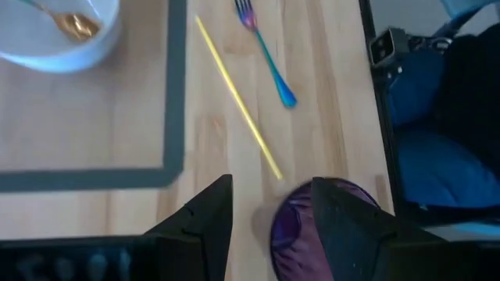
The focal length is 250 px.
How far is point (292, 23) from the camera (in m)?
0.39
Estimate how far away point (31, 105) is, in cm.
30.2
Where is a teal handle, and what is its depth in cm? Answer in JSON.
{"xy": [289, 100], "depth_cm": 36.0}
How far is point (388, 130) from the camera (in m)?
0.38
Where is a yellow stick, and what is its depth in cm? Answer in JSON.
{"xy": [223, 69], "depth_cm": 35.4}
